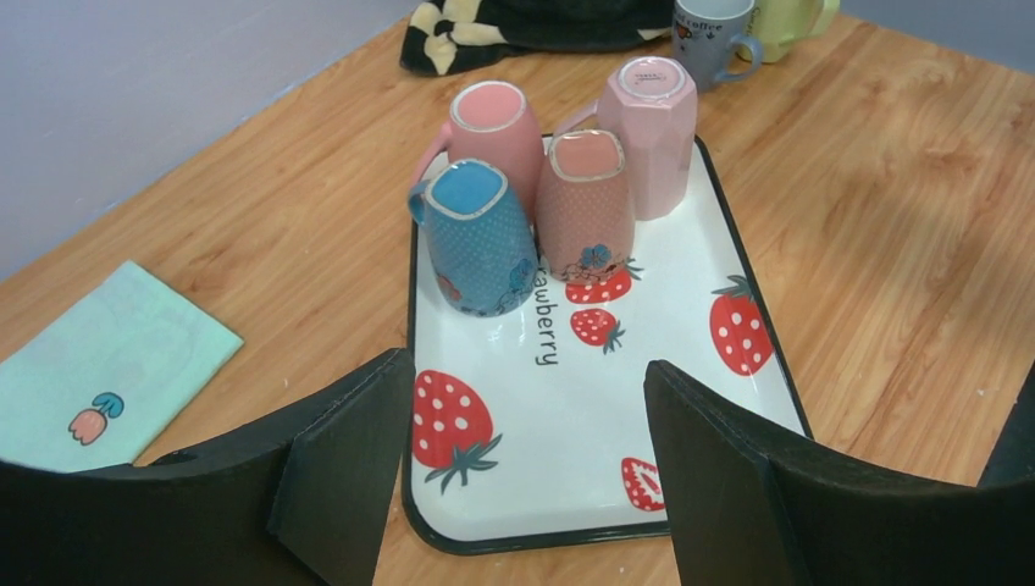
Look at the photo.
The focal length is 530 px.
With the gripper fingers opening to 3 cm, is the blue dotted cup too wide to fit between them?
[1] Yes
[2] No
[1] Yes
what move in the camera's directions, left/right, up/down and forward/back, gets the blue dotted cup at [465, 206] to where the tray at [554, 485] is?
[1] right 5.8 cm / up 18.2 cm / forward 0.4 cm
[2] left 5.8 cm / down 18.2 cm / forward 0.4 cm
[3] right 5.8 cm / down 18.2 cm / forward 0.4 cm
[4] left 5.8 cm / up 18.2 cm / forward 0.4 cm
[3] right 5.8 cm / down 18.2 cm / forward 0.4 cm
